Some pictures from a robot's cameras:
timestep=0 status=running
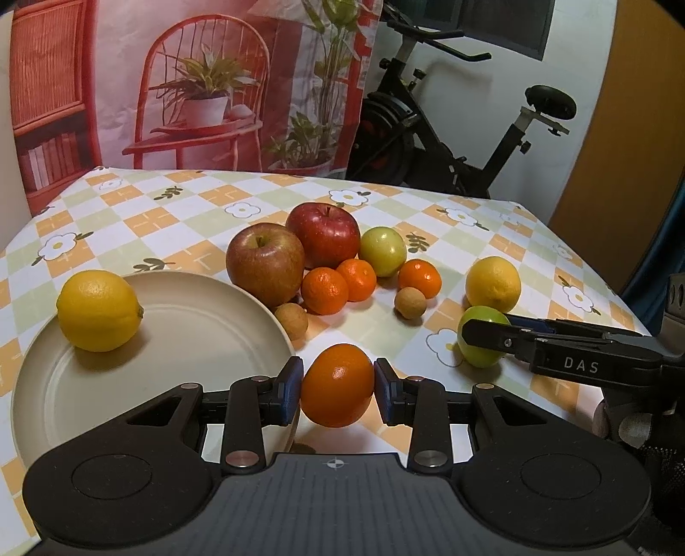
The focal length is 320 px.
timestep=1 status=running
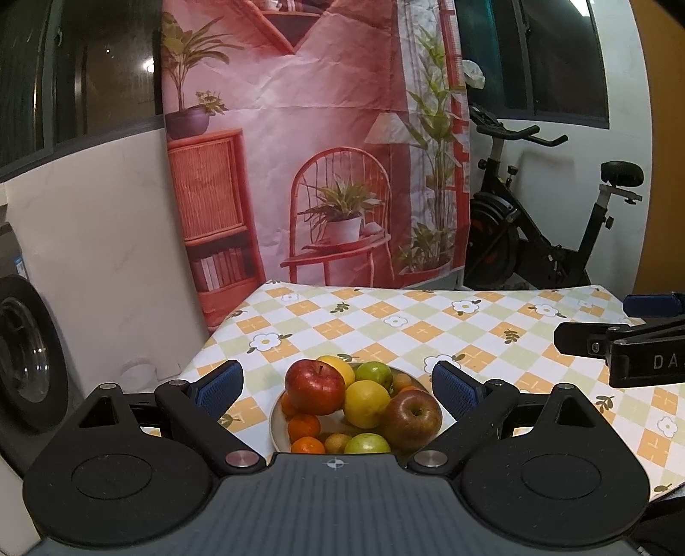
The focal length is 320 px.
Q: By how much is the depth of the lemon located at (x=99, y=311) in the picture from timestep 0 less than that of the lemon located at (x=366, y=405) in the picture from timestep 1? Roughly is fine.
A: 157 millimeters
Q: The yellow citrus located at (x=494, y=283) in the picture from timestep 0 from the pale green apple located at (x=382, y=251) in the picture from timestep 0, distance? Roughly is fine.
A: 111 millimeters
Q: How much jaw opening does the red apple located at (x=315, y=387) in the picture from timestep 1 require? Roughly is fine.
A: 66 millimeters
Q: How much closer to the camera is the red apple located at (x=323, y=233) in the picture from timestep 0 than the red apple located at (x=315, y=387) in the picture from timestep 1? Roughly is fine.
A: 45 millimeters
